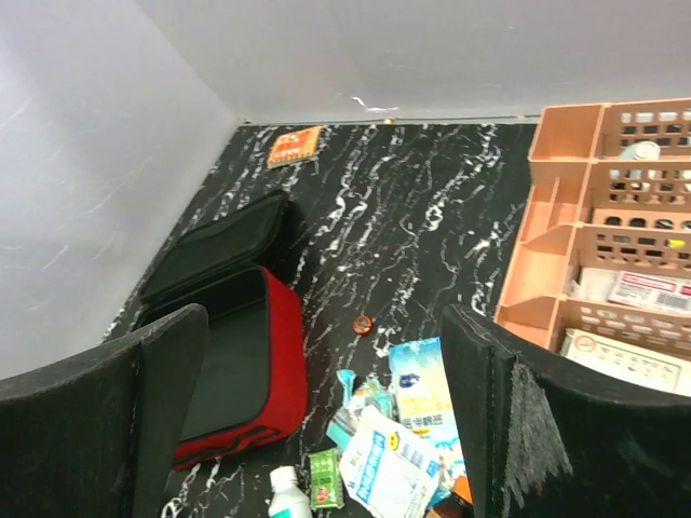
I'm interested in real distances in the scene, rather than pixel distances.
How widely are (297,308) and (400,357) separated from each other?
0.594 ft

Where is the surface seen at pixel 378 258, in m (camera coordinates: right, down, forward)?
(0.046, -0.007, 0.613)

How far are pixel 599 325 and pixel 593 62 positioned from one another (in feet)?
1.131

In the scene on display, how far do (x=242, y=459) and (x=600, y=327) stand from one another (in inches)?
17.75

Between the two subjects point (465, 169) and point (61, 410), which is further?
point (465, 169)

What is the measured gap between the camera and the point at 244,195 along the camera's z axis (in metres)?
0.837

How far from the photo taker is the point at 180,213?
3.008 ft

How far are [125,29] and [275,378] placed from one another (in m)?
0.722

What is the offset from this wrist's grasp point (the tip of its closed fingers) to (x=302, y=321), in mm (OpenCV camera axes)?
(-55, 67, 468)

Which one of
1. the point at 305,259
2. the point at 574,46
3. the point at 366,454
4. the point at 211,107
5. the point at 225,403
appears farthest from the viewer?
the point at 211,107

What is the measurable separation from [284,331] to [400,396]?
170mm

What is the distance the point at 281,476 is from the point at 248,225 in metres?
0.386

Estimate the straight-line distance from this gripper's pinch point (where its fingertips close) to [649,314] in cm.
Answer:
32.8

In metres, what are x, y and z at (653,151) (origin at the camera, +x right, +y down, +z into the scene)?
(0.345, -0.125, 0.472)

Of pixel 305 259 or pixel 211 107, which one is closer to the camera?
pixel 305 259

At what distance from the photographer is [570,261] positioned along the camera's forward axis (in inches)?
16.01

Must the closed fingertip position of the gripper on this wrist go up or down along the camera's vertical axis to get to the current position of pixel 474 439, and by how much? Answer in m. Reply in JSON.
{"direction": "down", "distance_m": 0.030}

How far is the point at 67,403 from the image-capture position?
0.070 m

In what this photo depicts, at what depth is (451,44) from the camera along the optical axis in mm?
595

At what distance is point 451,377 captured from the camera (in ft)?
0.438

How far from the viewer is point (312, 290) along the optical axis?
2.091 ft

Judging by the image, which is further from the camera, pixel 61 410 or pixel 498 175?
pixel 498 175

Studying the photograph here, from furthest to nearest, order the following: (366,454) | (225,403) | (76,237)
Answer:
1. (76,237)
2. (225,403)
3. (366,454)

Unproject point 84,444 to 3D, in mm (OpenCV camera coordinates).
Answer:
(-47, 32, 75)

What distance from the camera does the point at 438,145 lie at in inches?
26.40

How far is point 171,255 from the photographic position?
73.6cm

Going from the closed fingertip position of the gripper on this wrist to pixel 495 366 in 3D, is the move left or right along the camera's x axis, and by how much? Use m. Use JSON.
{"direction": "right", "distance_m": 0.042}
